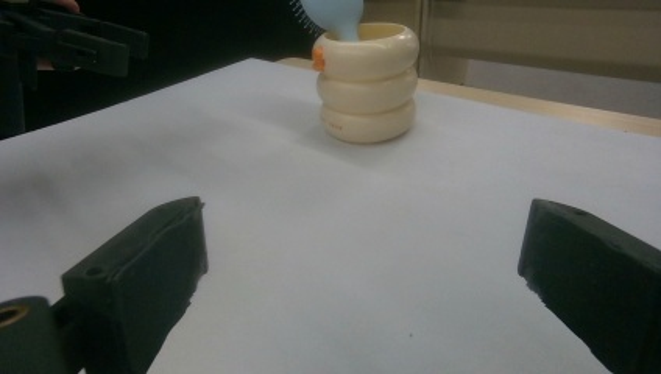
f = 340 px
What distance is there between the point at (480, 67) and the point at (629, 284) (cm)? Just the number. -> 177.1
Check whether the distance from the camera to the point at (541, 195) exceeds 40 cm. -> No.
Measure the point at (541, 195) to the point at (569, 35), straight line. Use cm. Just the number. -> 143.8
